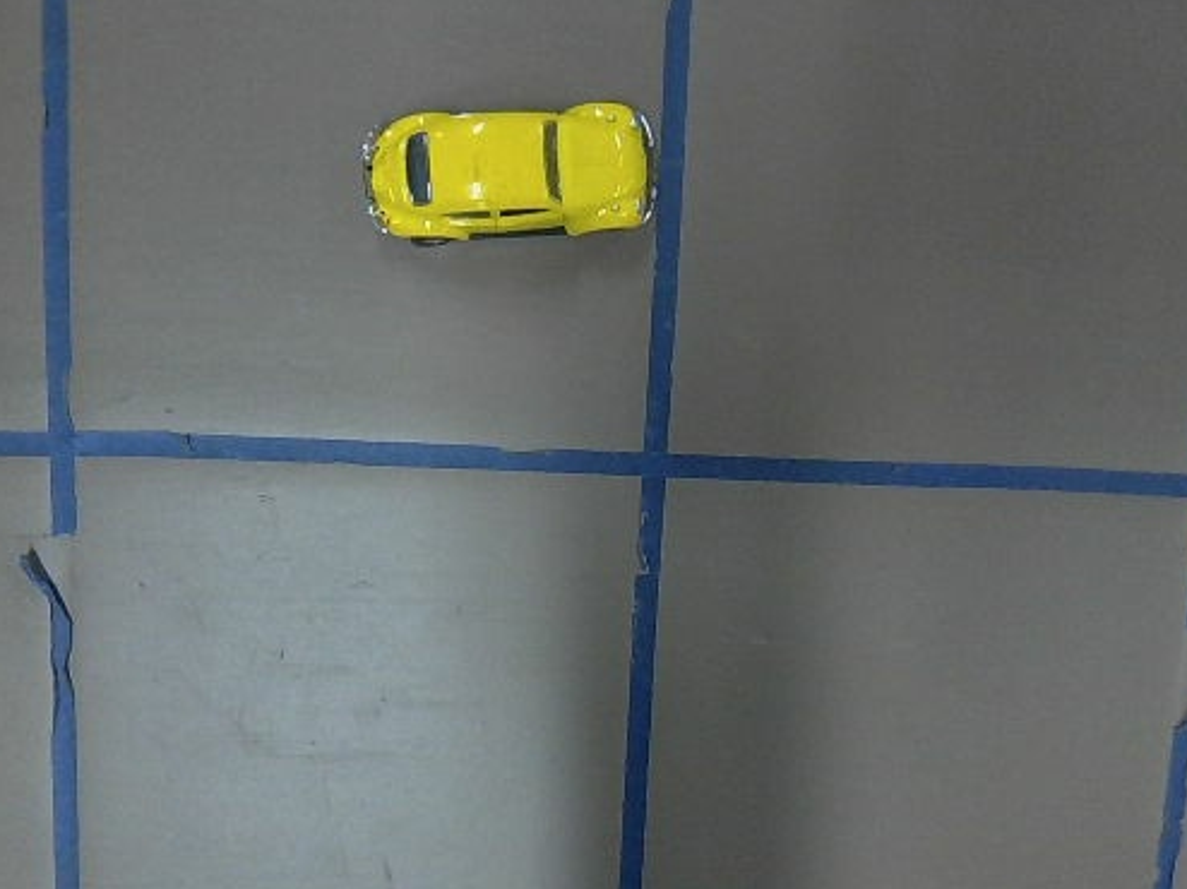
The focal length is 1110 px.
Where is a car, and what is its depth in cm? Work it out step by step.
Position in the image: (445, 174)
Endpoints: (364, 181), (654, 167)
Size in the image = √((654 - 364)² + (181 - 167)²) = 290 px
Real size ≈ 11.1 cm
Depth = focal length × real size / size in the image = 1110 × 11.1 / 290 = 42.5 cm
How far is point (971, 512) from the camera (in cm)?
47.2
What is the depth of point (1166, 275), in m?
0.46
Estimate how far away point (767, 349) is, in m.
0.46
